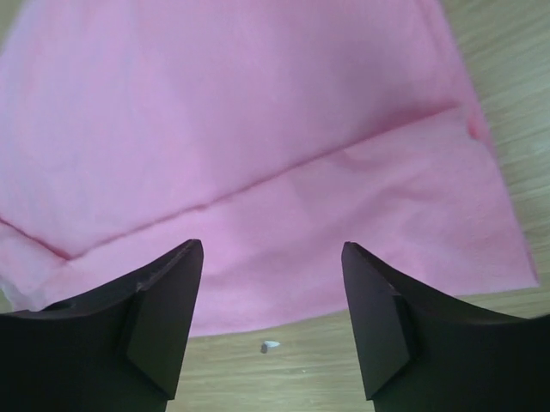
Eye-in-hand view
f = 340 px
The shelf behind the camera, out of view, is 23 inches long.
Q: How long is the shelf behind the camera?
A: 23 inches
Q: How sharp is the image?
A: It is rather soft and blurry, with little fine detail visible.
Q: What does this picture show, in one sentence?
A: It shows a pink cloth spread on a light wood-look surface, seen from above between two black gripper fingers.
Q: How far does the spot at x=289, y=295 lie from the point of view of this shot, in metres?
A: About 0.271 metres.
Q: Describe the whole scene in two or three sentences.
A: A pink piece of fabric lies on a pale wood-look surface, with a fold or overlapping edge running diagonally across it. Two dark gripper fingers reach in from the bottom corners. A tiny whitish bit with a dark spot beside it sits on the bare surface between the fingers.
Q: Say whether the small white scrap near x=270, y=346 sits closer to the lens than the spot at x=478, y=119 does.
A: no
